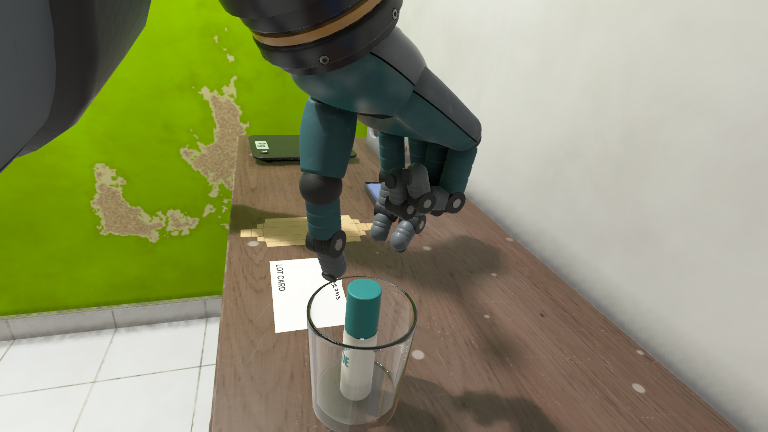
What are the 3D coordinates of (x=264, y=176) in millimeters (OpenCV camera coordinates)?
(-225, -74, 738)

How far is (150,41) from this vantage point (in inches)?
42.90

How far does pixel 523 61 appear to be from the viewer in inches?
23.40

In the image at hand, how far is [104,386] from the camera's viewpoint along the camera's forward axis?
3.949 ft

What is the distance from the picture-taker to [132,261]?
1.350 meters

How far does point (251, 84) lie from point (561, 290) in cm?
108.3

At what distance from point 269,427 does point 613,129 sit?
1.514 feet

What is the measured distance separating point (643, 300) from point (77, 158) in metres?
1.427

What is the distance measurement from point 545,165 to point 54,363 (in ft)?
5.143

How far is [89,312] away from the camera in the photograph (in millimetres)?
1363

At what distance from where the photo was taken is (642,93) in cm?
41.5

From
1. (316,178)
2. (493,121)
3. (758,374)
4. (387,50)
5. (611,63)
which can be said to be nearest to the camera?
(387,50)

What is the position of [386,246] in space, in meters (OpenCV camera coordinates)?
(0.003, 0.043, 0.547)

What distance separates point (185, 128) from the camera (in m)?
1.213

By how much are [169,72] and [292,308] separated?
103.2 cm

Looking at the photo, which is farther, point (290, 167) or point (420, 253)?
point (290, 167)

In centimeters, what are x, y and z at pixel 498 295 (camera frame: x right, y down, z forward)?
(13.7, 9.5, 46.9)

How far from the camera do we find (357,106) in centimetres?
16.5

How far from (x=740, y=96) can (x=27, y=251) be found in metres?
1.705

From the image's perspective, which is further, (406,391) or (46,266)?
(46,266)

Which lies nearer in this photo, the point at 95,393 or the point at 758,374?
the point at 758,374

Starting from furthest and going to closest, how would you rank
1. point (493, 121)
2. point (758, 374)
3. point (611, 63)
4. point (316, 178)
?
point (493, 121) > point (611, 63) > point (758, 374) > point (316, 178)

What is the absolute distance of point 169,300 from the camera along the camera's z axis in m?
1.449
